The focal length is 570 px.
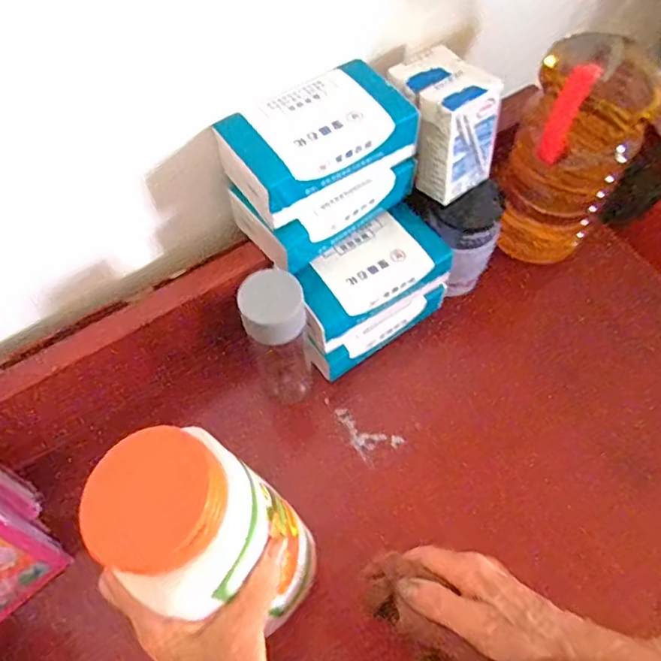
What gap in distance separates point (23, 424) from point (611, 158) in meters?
0.621

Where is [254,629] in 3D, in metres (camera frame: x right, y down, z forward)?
(-0.045, 0.176, 0.333)

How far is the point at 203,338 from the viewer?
1.867 ft

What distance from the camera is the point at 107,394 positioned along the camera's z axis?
21.61 inches

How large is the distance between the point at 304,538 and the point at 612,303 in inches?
20.12

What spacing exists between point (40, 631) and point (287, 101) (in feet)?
1.824

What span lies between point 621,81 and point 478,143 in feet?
0.456

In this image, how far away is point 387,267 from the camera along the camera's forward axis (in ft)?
1.792

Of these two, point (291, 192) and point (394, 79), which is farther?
point (394, 79)

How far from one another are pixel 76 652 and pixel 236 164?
1.655 ft

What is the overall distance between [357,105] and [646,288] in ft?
1.469

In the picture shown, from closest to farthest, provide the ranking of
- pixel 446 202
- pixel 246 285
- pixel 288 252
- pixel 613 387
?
1. pixel 246 285
2. pixel 288 252
3. pixel 446 202
4. pixel 613 387

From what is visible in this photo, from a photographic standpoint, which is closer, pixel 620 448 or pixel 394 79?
pixel 394 79

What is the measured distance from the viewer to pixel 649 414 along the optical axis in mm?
752

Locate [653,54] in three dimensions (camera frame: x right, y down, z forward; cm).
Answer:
(27.5, -23.5, 48.2)

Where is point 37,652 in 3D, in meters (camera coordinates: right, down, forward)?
(-0.284, 0.312, 0.549)

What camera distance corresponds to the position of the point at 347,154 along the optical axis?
0.470 metres

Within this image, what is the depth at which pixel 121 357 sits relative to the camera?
0.548 metres

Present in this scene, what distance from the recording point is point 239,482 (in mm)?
338

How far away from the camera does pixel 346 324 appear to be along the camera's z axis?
1.762 feet

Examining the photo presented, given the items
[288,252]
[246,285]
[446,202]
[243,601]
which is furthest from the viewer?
[446,202]

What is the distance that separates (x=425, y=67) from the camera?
51.9cm

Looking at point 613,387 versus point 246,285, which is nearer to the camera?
point 246,285
